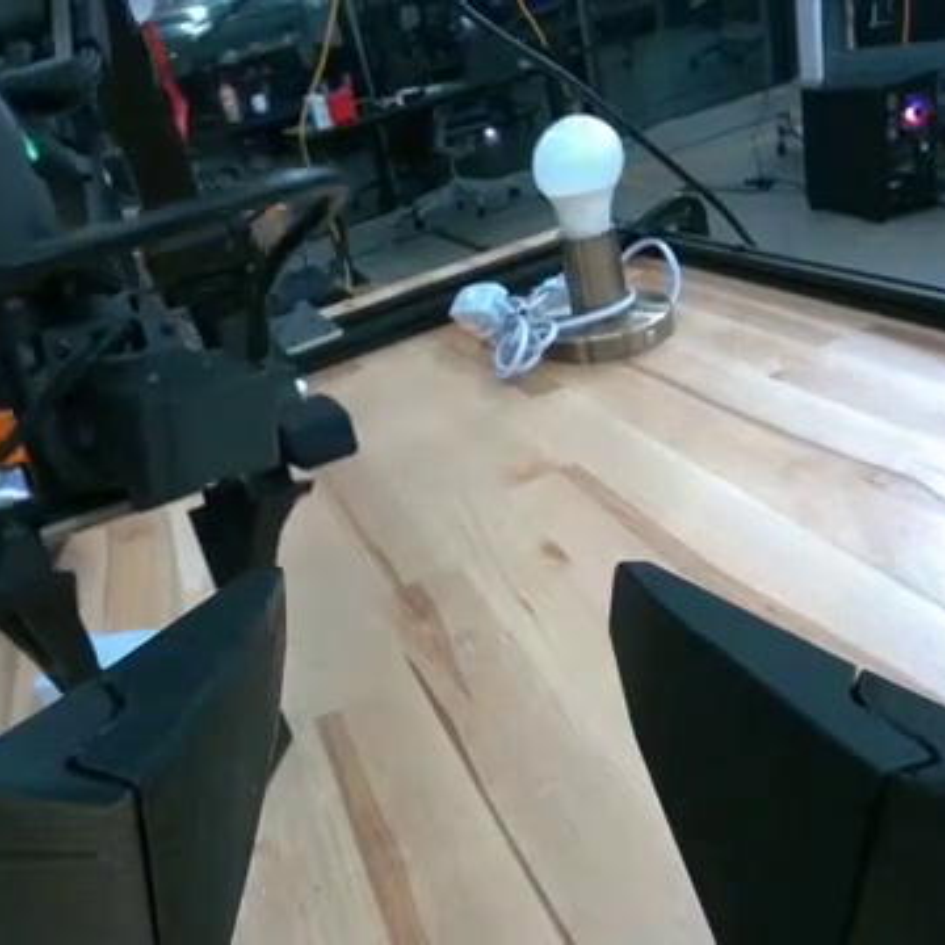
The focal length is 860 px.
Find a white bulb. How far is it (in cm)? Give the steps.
Pixel: (581, 148)
Endpoints: (578, 116), (578, 237)
Apparent size = 237 - 116 = 121 px
True size ≈ 8.0 cm
Depth = focal length * true size / apparent size = 860 * 8.0 / 121 = 56.9 cm
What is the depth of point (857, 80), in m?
3.084
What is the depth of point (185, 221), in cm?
23.4
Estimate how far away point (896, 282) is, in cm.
53.0
